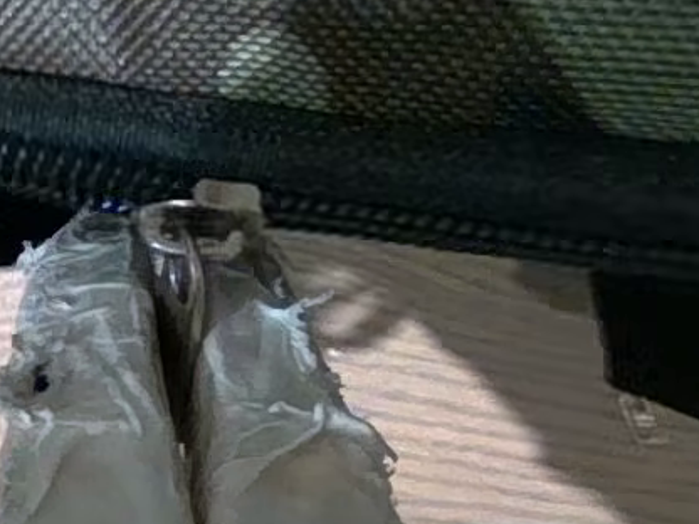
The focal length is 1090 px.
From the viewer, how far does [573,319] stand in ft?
0.988

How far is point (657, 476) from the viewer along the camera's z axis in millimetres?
321

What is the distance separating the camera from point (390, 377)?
31.2 centimetres

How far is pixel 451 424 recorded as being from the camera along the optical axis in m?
0.317

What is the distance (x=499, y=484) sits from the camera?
1.063 feet

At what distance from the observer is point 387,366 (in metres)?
0.310
